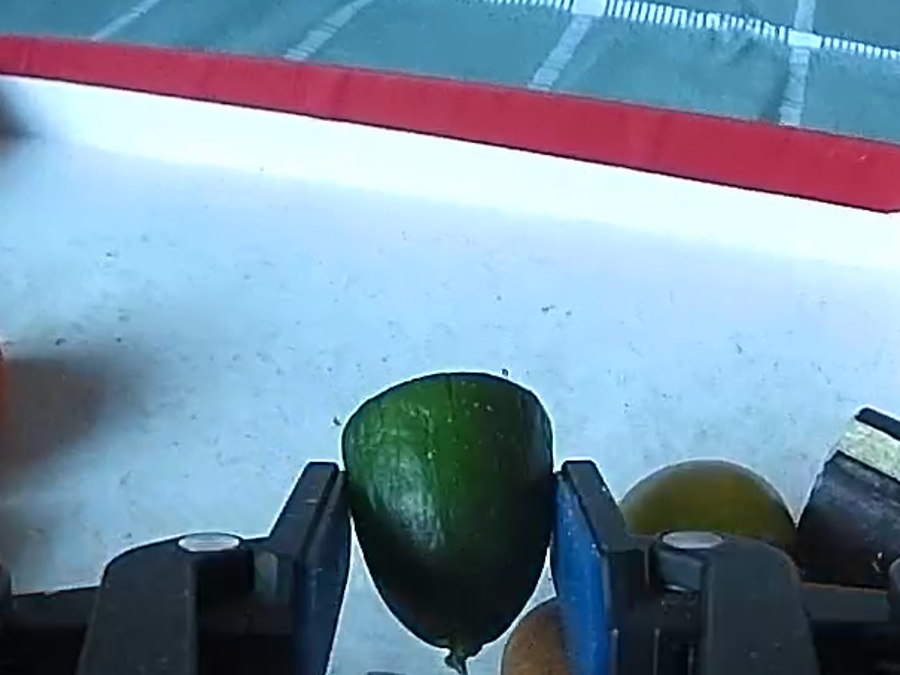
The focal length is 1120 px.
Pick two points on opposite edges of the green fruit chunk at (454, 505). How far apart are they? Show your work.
Actual span ≈ 3.5 cm
Endpoints: (437, 376), (475, 651)
Apparent span = √((475 - 437)² + (651 - 376)²) = 278 px
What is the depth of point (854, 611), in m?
0.087
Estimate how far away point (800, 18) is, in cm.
45.1
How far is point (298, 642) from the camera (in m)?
0.096
